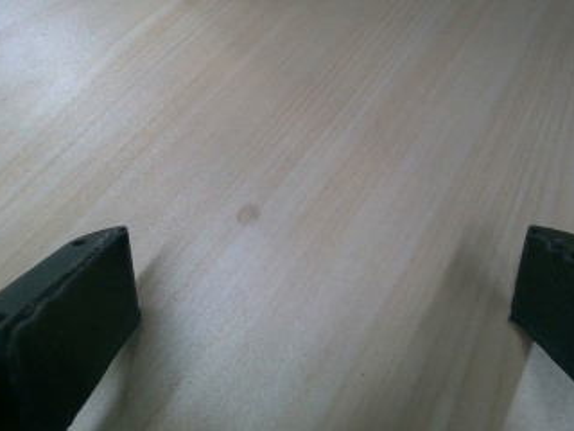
How much distance separates the camera from point (43, 140), in cm? Roughly is fine. Answer in a sentence. I'd say 12 cm.
Distance of point (452, 119) from the lens, in cm? Roughly is fine. Tell me briefly. Maybe 13 cm.
How far back is point (131, 211) relative to point (67, 322), as seen by the camera, in cm? Roughly is fine. Answer in a sentence. It's 5 cm farther away.
depth check: point (499, 74) beyond point (339, 334)? (yes/no) Yes
Could you estimate how far point (553, 413) is from the camera, in cm? Roughly is fine. Answer in a sentence. The camera is 9 cm from point (553, 413).
Report the point-to-point distance between point (43, 140) and point (499, 74). Use cm. Roughly is fine. Tell me briefly. Somewhere around 15 cm.
